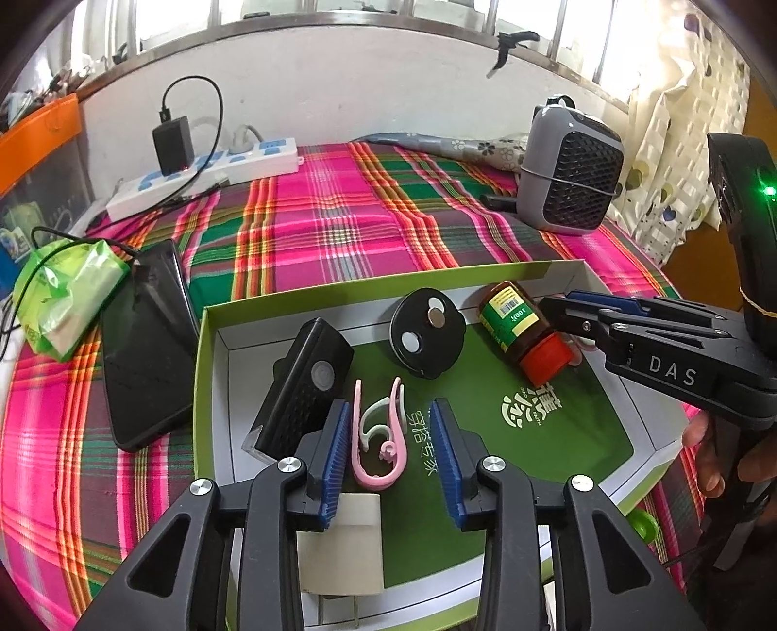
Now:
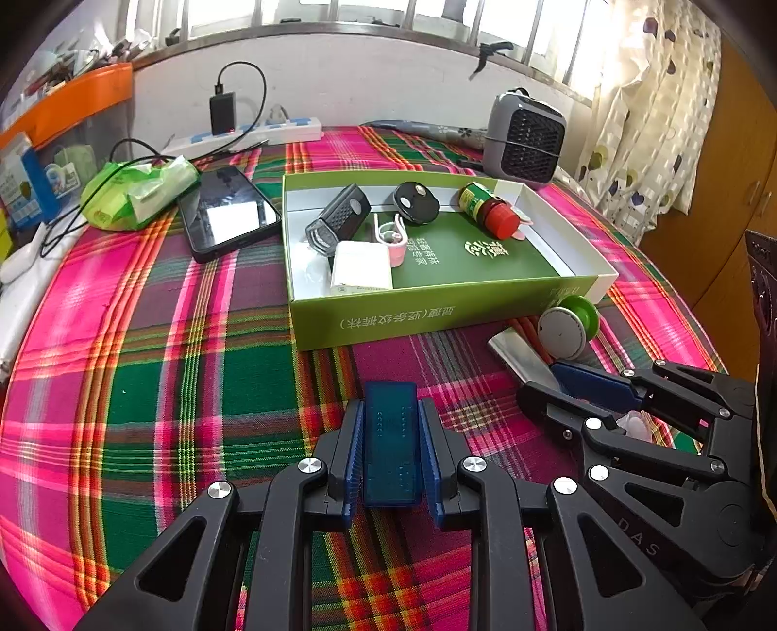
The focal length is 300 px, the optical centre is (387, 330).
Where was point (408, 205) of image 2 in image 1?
[415, 348]
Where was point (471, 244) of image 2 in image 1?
[512, 401]
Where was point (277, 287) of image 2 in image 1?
hidden
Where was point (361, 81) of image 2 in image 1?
[351, 84]
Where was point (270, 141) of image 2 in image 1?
[232, 180]
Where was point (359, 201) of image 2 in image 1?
[330, 361]
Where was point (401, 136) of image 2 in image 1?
[406, 155]
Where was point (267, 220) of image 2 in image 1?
hidden
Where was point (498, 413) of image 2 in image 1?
out of view
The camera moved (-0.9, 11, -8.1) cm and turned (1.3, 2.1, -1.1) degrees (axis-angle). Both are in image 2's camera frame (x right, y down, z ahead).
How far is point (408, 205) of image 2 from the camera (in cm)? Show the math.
Match in image 1: (415, 348)
Lens distortion: too large to triangulate
Depth by eye ~ 22.1 cm
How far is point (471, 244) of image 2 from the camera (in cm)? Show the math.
Match in image 1: (512, 401)
Lens distortion: too large to triangulate
Depth by eye ~ 22.5 cm
